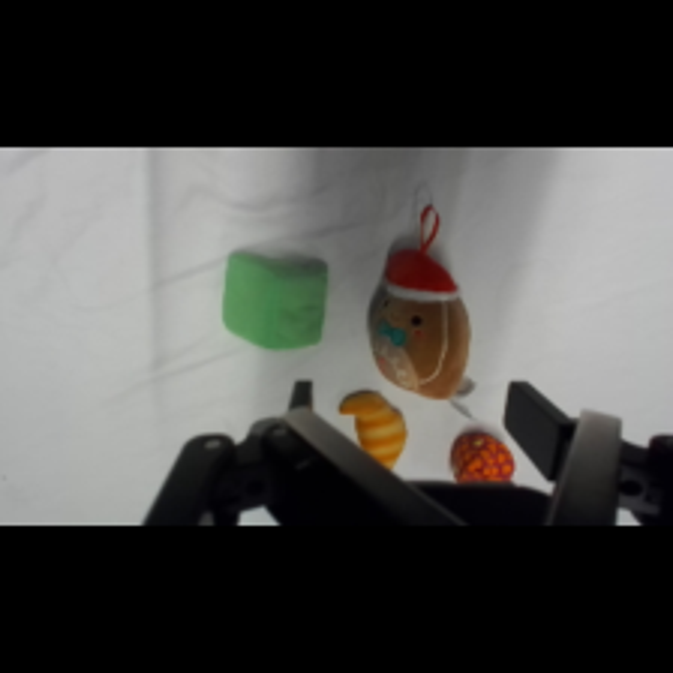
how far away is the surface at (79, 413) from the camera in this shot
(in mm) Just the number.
414
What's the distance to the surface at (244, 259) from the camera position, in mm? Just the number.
354
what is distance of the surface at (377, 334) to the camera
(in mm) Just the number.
347
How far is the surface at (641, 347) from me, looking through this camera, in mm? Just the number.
424
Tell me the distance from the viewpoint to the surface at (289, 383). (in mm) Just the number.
416
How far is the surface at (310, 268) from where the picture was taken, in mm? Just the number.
362
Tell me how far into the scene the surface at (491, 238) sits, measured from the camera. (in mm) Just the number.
373
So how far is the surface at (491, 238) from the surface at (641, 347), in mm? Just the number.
232
